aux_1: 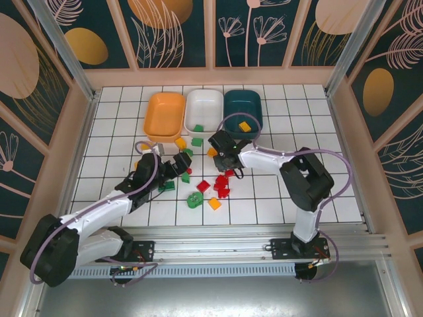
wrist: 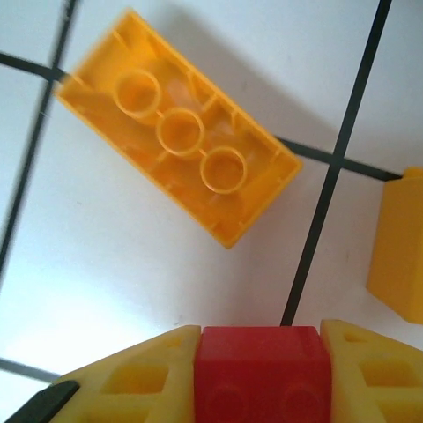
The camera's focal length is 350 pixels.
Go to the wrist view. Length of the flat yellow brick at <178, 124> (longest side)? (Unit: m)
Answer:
approx. 0.064 m
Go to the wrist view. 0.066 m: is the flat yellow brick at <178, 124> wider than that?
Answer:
no
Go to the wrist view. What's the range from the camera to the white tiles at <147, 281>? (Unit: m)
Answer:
approx. 0.119 m
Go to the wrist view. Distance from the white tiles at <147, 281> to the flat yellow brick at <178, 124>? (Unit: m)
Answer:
approx. 0.055 m
